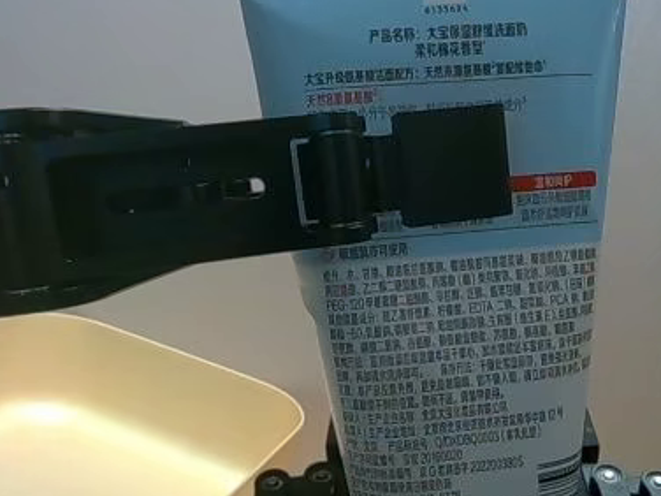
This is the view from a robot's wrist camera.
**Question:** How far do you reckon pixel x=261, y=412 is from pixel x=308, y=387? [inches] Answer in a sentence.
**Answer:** The estimated distance from pixel x=308, y=387 to pixel x=261, y=412 is 1.6 inches.

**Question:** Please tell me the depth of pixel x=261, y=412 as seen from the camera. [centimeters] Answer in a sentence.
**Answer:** The estimated depth of pixel x=261, y=412 from the camera is 52.6 centimeters.

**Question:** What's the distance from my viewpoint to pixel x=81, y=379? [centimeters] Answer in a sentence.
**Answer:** The depth of pixel x=81, y=379 is 57.8 centimeters.

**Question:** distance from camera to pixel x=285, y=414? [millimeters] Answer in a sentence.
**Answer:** The range from the camera to pixel x=285, y=414 is 513 millimeters.

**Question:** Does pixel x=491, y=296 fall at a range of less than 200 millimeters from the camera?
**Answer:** yes

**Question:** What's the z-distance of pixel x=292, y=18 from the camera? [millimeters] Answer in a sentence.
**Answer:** The depth of pixel x=292, y=18 is 114 millimeters.

